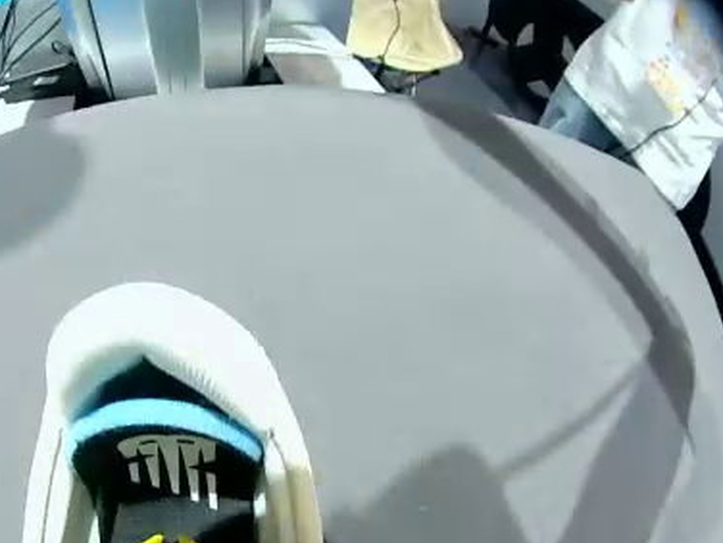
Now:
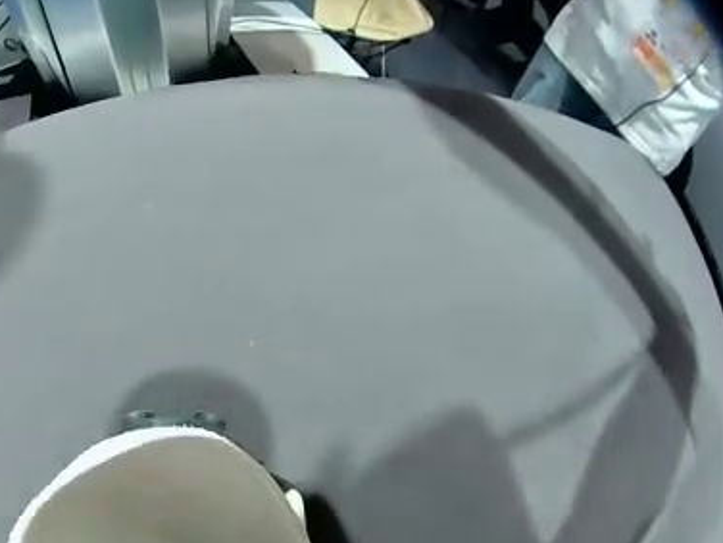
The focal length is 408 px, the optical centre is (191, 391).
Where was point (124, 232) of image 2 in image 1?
[155, 205]
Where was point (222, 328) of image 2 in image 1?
[235, 286]
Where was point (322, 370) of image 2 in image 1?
[321, 328]
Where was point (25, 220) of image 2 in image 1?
[69, 190]
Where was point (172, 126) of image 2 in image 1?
[204, 123]
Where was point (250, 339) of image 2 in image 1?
[259, 298]
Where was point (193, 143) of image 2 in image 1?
[221, 138]
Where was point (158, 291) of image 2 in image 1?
[182, 254]
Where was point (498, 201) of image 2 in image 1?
[497, 205]
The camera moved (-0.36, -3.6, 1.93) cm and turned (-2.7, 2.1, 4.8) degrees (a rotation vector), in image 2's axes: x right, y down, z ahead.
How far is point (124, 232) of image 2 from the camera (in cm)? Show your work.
Match in image 1: (155, 205)
Lens distortion: too large to triangulate
Estimated depth ≈ 20.0 cm
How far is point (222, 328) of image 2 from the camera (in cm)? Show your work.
Match in image 1: (235, 286)
Lens distortion: small
With the camera's turn undone = (235, 286) rotated by (2.7, -2.1, -4.8) degrees = (211, 263)
Shift in y = 263 - 328 = -65 px
Pixels from centre = 263 - 391 = -128 px
Depth = (focal length × move down - pixels from centre × move ahead) / shift = (408 × (-3.6) - (-128) × 1.93) / (-65) = (-1468.8 - (-247.04)) / (-65) = -1221.76 / (-65) = 18.8 cm
